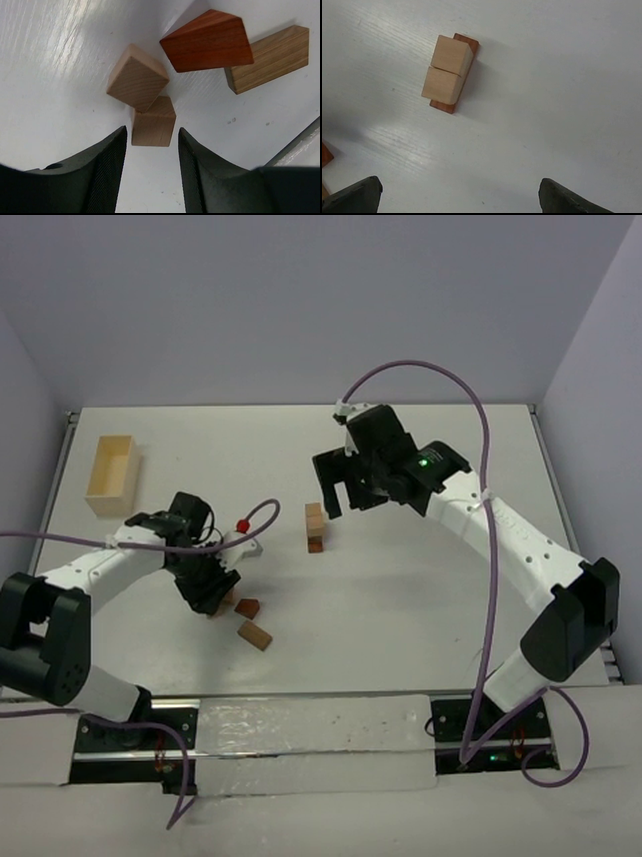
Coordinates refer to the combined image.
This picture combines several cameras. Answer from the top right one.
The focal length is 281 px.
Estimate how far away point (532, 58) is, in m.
0.329
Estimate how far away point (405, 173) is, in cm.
36.7
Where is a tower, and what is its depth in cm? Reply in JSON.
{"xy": [448, 76], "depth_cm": 26.8}
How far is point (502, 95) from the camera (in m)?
0.339
